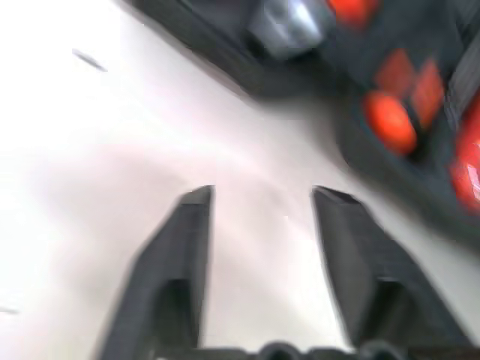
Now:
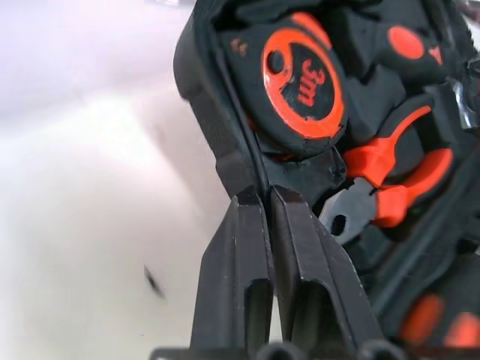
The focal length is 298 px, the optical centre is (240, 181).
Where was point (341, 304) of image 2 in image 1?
on the gripper
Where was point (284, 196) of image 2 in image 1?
on the gripper
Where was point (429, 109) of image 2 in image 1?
out of view
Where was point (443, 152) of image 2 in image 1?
out of view
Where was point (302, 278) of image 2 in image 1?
on the gripper
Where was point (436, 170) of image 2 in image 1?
out of view
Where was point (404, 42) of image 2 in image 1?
out of view
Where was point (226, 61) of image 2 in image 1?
moved
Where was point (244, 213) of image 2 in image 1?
on the gripper
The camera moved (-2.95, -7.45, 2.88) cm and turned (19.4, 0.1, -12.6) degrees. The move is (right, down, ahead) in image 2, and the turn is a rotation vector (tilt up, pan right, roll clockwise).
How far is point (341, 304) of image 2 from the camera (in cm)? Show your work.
Same point in image 1: it moves with the camera, so can't triangulate
Estimated depth ~ 5.2 cm
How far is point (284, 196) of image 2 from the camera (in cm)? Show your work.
Same point in image 1: it moves with the camera, so can't triangulate
Estimated depth ~ 7.6 cm
